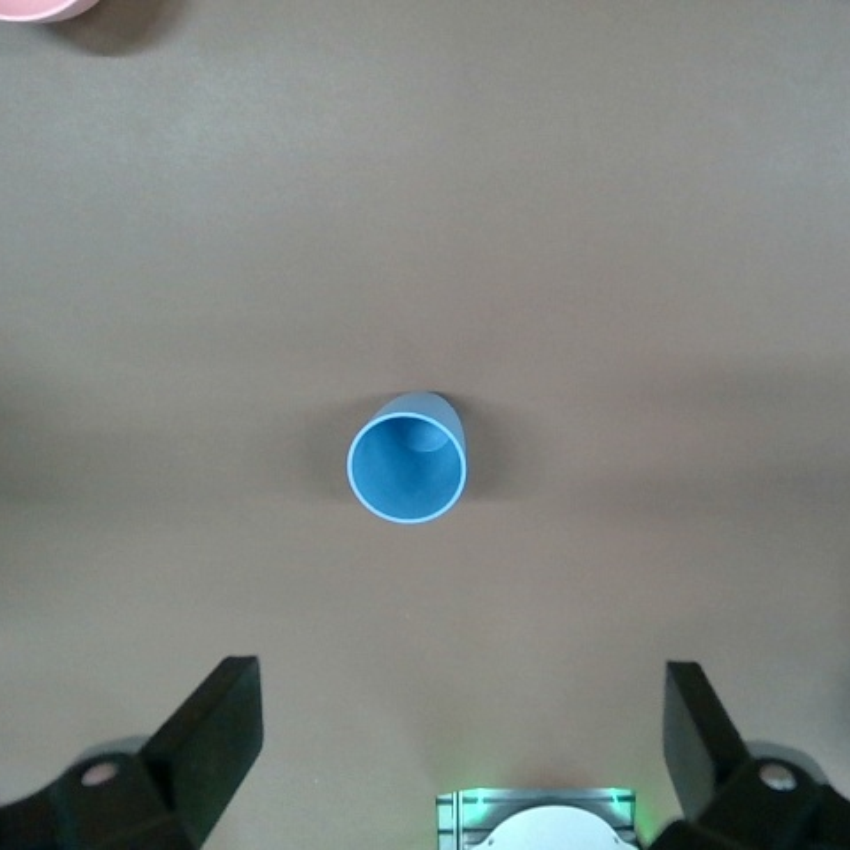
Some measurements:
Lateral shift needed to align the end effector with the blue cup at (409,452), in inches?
Left 2.7 in.
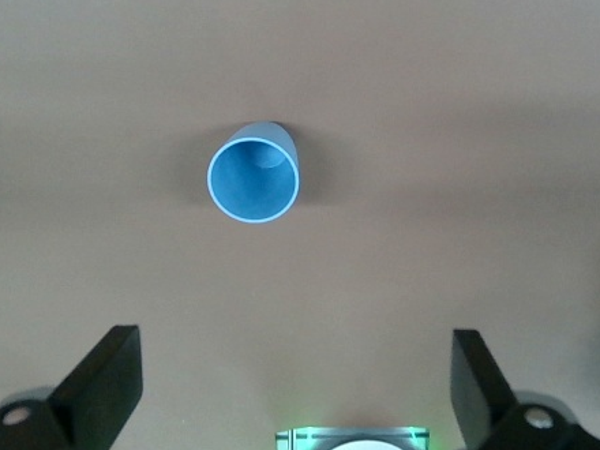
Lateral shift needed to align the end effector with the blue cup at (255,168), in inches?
Left 2.7 in.
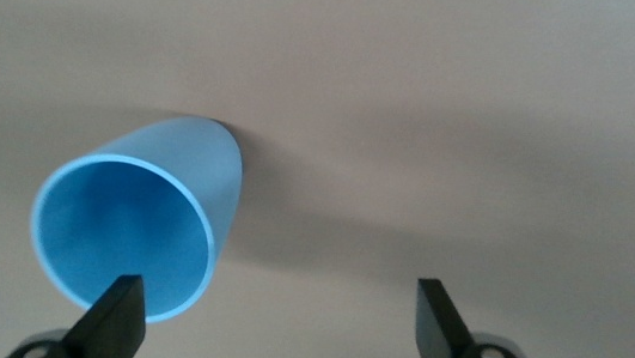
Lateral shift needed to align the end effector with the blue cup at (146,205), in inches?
Left 3.3 in.
